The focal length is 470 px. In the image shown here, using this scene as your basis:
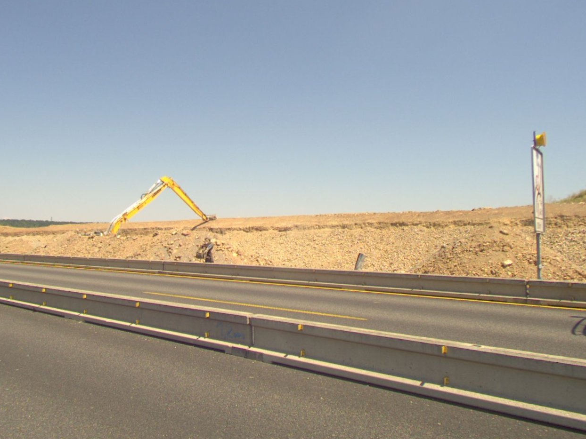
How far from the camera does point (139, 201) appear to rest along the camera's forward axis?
4933 centimetres

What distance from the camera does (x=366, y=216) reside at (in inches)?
1801

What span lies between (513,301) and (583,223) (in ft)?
95.4

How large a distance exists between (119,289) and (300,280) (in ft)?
16.8

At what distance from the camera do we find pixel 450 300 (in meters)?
10.6

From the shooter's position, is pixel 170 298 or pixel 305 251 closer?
pixel 170 298

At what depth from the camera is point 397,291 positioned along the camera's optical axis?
39.4 ft

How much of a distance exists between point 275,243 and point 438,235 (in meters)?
15.9

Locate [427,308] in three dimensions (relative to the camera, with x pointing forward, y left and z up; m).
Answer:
(9.74, -2.65, -1.73)

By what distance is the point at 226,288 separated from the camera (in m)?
12.7

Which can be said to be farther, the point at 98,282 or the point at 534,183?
the point at 98,282

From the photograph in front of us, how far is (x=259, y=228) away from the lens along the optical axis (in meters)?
51.5

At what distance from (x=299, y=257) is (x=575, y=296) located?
34.1 m

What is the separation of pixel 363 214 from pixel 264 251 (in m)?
10.3

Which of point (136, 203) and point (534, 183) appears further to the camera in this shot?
point (136, 203)

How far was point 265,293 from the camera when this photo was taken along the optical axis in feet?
38.5

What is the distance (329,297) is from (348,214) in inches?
1438

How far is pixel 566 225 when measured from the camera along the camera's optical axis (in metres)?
35.7

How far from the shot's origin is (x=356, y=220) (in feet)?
149

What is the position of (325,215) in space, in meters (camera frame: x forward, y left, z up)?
(51.32, -3.43, 0.43)

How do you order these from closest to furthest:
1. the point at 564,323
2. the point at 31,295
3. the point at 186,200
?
the point at 564,323 → the point at 31,295 → the point at 186,200

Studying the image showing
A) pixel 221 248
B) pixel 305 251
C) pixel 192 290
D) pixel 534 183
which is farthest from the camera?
pixel 305 251

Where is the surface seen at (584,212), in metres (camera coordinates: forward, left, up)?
(35.62, -20.29, 0.42)
